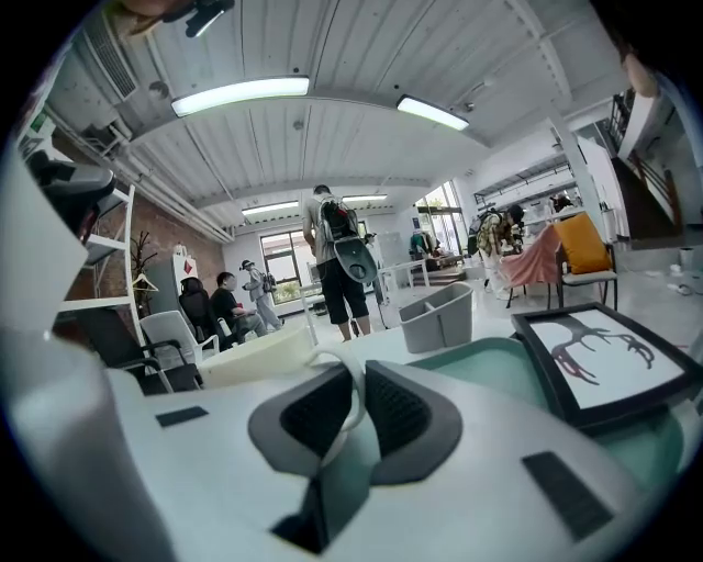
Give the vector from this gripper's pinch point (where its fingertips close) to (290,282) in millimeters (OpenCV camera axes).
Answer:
(-2011, 52, 4747)

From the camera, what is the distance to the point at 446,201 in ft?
17.554

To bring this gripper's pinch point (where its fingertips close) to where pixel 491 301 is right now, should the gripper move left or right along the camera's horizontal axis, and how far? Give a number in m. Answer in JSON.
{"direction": "right", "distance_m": 1.993}

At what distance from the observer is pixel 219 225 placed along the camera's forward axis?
3.596m

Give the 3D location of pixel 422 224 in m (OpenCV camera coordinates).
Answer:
(2.296, -1.917, 5.410)

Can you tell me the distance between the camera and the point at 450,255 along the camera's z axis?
5.557m

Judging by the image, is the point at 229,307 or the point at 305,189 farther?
the point at 305,189

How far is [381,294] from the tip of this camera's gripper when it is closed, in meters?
3.505

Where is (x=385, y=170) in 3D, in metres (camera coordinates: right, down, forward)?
(0.640, -2.453, 3.319)

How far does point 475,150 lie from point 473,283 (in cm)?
298.5

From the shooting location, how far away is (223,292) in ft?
5.436

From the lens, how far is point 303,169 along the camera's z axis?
2695mm

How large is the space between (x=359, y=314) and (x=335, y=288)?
34.7 cm

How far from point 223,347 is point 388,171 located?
4349 mm

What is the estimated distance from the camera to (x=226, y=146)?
5.125ft

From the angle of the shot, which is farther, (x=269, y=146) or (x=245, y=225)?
(x=245, y=225)

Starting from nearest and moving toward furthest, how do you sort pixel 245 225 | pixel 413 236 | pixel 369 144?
pixel 369 144 → pixel 245 225 → pixel 413 236

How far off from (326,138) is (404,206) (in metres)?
3.594

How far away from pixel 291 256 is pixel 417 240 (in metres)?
4.202

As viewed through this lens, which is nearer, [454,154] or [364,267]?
[364,267]

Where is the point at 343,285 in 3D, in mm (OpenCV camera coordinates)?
(-128, 65, 1577)

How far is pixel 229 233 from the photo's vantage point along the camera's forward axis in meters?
3.955

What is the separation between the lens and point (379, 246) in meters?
5.177

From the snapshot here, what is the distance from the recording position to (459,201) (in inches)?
207.06

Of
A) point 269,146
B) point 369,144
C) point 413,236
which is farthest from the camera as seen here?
point 413,236

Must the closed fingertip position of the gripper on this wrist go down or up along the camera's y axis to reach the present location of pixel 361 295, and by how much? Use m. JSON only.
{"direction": "down", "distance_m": 0.108}

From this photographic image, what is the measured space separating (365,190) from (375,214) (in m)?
1.330
